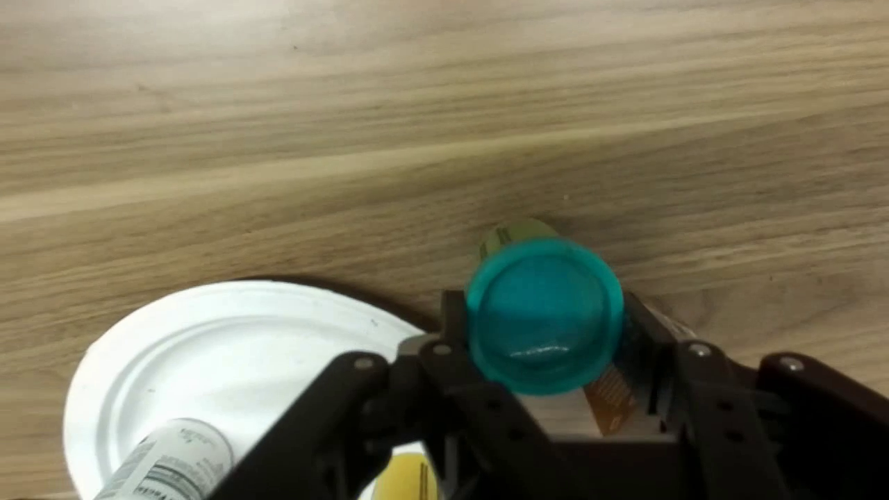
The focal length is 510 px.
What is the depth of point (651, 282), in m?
0.234
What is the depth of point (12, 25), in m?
0.200
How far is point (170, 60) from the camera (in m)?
0.203
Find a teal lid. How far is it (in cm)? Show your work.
Position in the image: (545, 347)
Endpoints: (543, 236), (547, 395)
Size in pixels = sqrt((547 - 543)^2 + (395 - 236)^2) = 159 px
Actual size ≈ 5.1 cm
Distance from the camera = focal length * actual size / size in pixels = 510 * 5.1 / 159 = 16.4 cm
